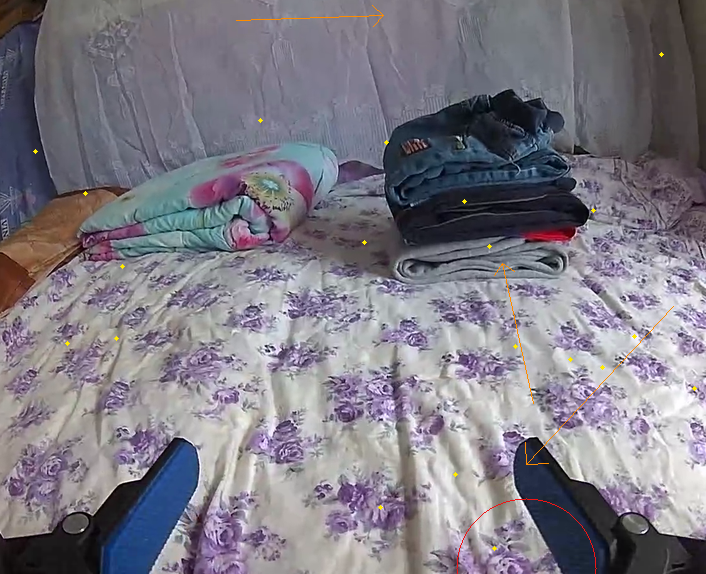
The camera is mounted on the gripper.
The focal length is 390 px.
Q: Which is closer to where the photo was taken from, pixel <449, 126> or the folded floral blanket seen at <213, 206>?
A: pixel <449, 126>
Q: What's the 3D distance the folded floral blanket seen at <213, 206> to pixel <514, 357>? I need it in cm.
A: 50.1
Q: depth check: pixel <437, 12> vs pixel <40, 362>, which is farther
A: pixel <437, 12>
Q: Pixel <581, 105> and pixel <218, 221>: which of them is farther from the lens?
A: pixel <581, 105>
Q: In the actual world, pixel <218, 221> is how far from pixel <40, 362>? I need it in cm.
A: 34.9
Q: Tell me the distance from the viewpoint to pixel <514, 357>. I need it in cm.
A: 31.2
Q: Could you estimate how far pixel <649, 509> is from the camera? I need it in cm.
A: 14.9
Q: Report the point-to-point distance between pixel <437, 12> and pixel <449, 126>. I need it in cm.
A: 52.8
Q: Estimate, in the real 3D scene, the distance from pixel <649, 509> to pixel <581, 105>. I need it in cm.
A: 91.9
